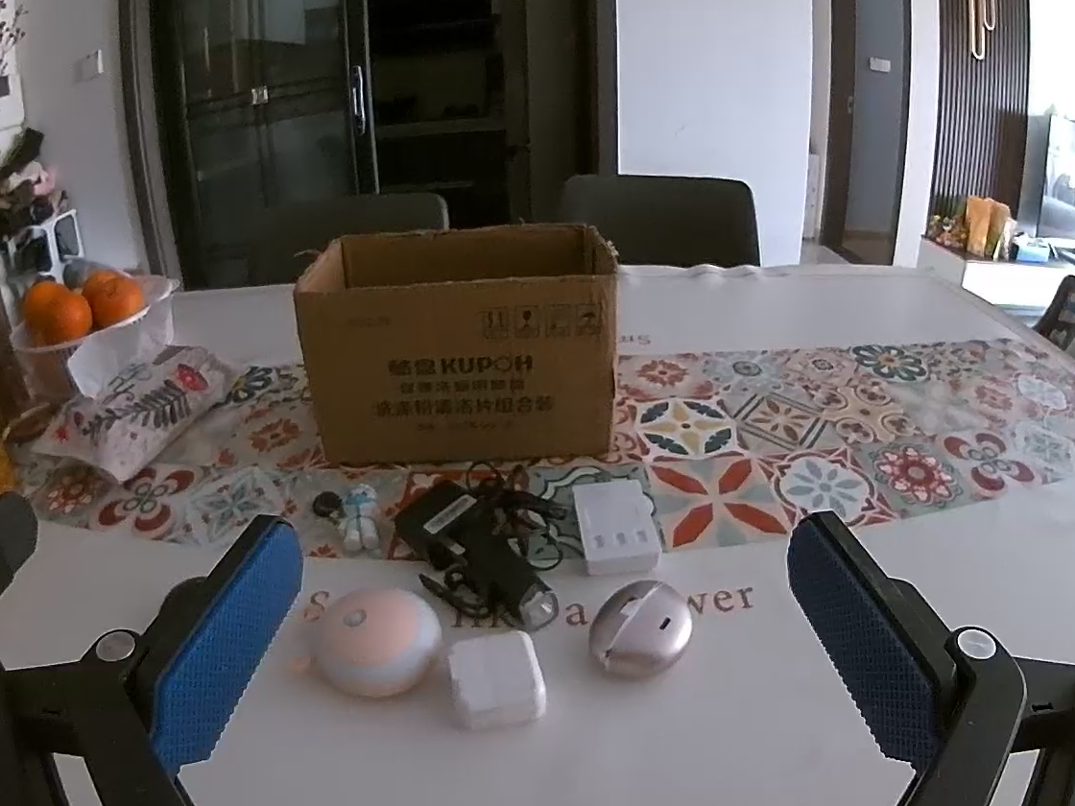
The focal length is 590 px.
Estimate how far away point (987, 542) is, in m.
0.331
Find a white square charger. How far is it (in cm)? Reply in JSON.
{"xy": [495, 678], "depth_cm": 25.4}
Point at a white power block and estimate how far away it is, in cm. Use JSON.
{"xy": [615, 528], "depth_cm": 36.8}
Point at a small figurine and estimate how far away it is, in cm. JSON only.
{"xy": [360, 515], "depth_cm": 38.0}
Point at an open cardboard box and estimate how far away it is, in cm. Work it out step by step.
Location: (457, 350)
Edges: (301, 355), (617, 337)
Span in the image = √((617 − 301)² + (355 − 337)²) = 317 px
True span ≈ 23.2 cm
Depth = focal length × true span ÷ span in the image = 590 × 23.2 ÷ 317 = 43.2 cm
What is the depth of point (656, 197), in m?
1.046
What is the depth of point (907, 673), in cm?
6.1
